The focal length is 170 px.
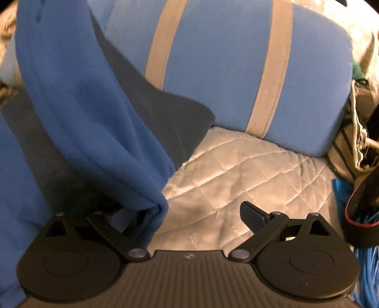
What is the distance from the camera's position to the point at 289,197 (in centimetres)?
23.0

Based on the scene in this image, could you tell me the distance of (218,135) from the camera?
1.021ft

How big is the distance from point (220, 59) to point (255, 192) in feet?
0.798

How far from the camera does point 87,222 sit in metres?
0.077

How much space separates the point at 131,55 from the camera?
0.336 metres

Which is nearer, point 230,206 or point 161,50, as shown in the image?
point 230,206

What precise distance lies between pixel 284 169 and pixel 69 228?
12.06 inches

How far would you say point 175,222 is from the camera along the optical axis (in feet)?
0.657

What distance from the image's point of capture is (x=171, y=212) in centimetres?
21.4

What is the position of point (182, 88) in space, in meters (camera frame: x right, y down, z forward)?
(-0.011, -0.144, 0.337)

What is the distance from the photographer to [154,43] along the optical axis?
31.2cm

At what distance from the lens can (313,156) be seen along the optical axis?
1.026ft

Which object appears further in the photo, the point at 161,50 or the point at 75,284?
the point at 161,50

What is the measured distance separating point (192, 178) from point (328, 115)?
0.294 meters

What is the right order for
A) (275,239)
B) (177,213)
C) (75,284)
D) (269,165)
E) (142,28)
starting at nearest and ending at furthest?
(75,284) → (275,239) → (177,213) → (269,165) → (142,28)

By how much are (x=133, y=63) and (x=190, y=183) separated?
11.67 inches

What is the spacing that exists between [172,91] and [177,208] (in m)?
0.239

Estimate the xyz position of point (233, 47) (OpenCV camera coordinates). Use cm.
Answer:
(8.4, -21.0, 27.6)

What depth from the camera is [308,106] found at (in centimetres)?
27.0

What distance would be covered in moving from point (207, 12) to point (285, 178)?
346mm

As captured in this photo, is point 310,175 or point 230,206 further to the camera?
point 310,175

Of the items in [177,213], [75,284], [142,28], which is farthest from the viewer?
[142,28]

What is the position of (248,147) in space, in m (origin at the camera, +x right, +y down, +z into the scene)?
(0.104, -0.023, 0.294)
